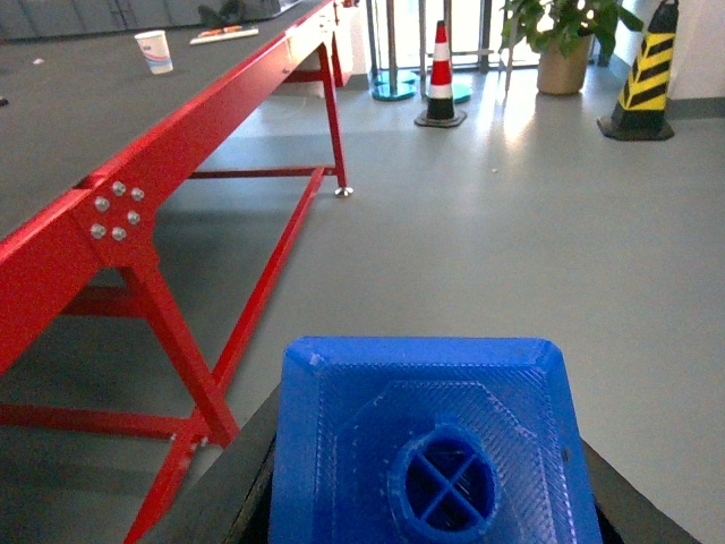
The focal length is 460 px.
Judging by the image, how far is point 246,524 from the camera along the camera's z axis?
0.067 metres

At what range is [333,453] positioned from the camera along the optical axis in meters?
0.063

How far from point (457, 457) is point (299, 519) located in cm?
2.4

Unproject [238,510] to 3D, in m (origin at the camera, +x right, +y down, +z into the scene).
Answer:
(-0.019, 0.032, 0.064)

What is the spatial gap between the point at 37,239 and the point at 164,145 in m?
0.308

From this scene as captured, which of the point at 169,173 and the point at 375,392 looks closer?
the point at 375,392

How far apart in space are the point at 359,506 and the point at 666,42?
293.5 centimetres

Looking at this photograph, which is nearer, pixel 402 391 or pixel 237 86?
pixel 402 391

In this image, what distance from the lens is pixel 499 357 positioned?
0.069 metres

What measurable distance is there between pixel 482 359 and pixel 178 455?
3.703ft

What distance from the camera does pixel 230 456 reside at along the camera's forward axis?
0.221 feet

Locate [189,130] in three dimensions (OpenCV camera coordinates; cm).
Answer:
(-34.6, -29.0, 86.6)

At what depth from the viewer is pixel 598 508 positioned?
0.218 feet

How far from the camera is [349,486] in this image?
2.42 inches

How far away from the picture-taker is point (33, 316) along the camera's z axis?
1.767 feet

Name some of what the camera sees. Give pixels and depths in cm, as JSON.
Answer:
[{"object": "paper cup", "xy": [153, 51], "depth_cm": 109.7}]

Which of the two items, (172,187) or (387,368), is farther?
(172,187)

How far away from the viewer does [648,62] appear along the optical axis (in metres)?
2.341
